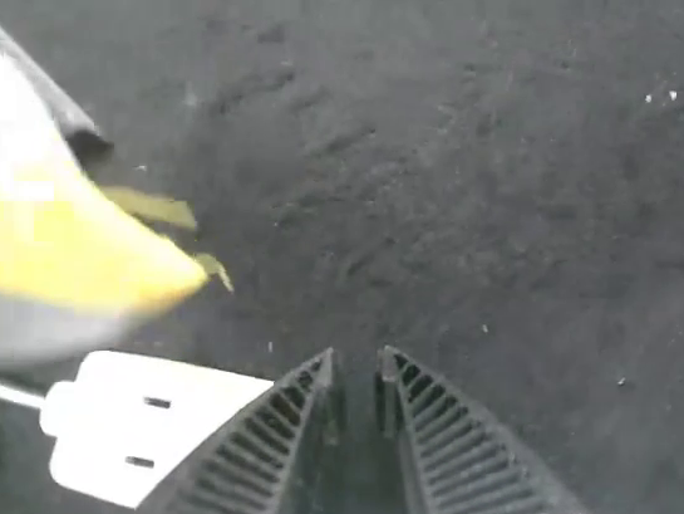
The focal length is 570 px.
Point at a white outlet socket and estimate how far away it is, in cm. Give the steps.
Position in the image: (133, 429)
Edges: (108, 501), (138, 356)
Span in pixels = √((138 − 108)² + (501 − 356)²) = 148 px
Actual span ≈ 3.3 cm
Distance from the camera = focal length × actual span / span in pixels = 570 × 3.3 / 148 = 12.7 cm
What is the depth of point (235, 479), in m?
0.090
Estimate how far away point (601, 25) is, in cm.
16.0
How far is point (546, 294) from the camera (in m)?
0.145
